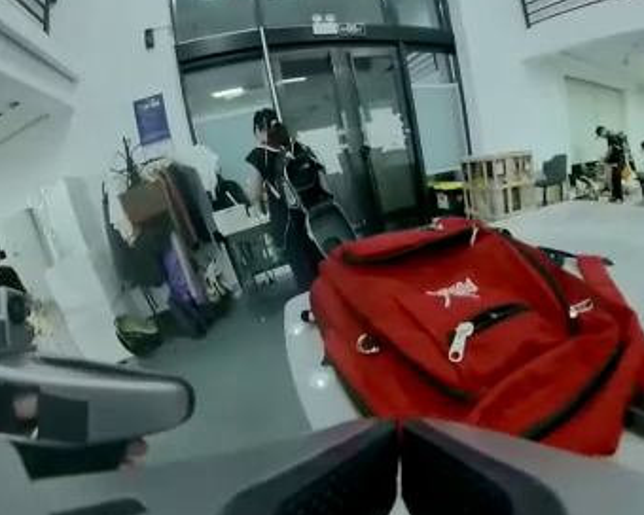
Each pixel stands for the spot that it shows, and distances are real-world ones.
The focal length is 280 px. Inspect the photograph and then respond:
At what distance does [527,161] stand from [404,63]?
2016mm

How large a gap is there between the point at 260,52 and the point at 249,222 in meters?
2.037

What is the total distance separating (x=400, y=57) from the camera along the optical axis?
3.159m

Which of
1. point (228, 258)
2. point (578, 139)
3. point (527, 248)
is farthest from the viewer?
point (578, 139)

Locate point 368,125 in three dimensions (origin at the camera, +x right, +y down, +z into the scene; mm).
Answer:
(504, -1596, 3296)

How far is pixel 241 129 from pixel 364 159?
4.660 feet

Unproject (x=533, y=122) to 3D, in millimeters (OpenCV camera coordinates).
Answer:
(3049, -2159, 3363)

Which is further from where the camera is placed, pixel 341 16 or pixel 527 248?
pixel 341 16

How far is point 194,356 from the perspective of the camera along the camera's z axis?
2108 mm

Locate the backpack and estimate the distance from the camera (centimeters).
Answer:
(472,328), 26.1 centimeters

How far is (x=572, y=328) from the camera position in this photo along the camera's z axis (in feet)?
0.808

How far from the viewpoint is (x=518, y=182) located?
232.0 cm

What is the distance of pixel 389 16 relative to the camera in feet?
10.008

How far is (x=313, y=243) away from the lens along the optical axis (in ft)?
6.165

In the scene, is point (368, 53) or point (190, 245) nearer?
point (190, 245)

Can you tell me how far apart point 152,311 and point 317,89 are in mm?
2823

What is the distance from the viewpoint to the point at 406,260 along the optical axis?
0.376 m

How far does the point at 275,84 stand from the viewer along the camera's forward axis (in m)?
2.970
